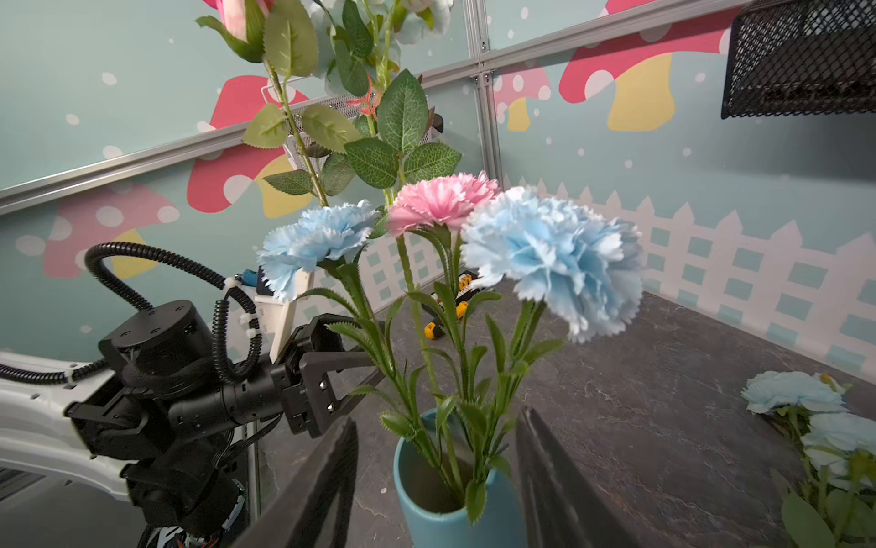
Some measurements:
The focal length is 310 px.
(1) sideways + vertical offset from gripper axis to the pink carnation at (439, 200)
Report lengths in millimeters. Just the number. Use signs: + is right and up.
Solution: [3, 42]
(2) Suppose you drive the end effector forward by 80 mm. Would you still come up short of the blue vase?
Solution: no
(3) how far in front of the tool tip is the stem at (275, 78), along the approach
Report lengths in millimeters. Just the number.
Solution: 189
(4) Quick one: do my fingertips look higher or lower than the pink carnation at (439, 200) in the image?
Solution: lower
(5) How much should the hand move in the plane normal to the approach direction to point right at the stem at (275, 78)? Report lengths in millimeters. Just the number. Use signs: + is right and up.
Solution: [-114, 101]
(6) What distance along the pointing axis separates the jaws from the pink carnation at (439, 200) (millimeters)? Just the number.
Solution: 103
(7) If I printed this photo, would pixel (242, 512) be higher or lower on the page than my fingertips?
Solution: lower
